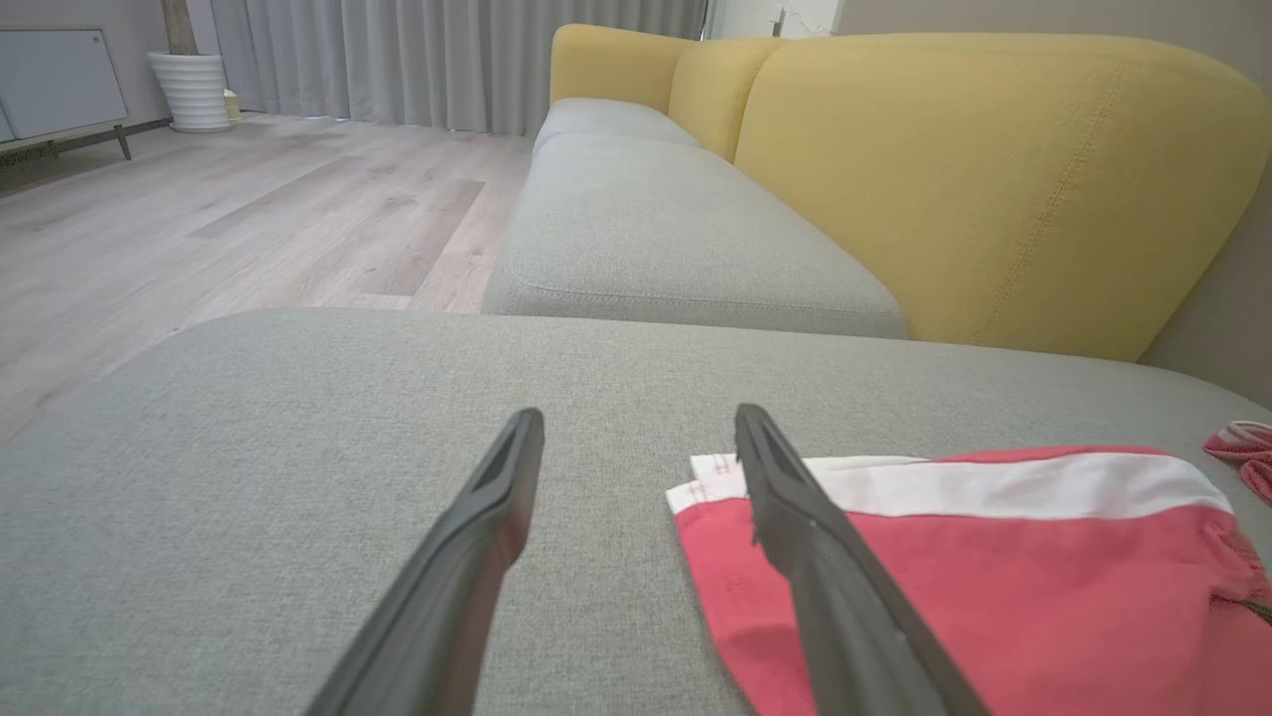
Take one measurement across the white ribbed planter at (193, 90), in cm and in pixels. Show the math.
Physical size: about 28.4 cm
Edge pixels: (165, 94), (225, 86)
Size in pixels = sqrt((225 - 165)^2 + (94 - 86)^2) = 61 px
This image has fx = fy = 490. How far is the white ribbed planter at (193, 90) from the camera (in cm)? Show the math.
Distance = focal length * physical size / size in pixels = 490 * 28.4 / 61 = 228.1 cm
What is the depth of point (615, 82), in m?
2.481
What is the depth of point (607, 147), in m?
1.158
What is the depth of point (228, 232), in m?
1.415
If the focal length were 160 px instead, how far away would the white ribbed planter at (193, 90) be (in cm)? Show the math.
Distance = focal length * physical size / size in pixels = 160 * 28.4 / 61 = 74.5 cm
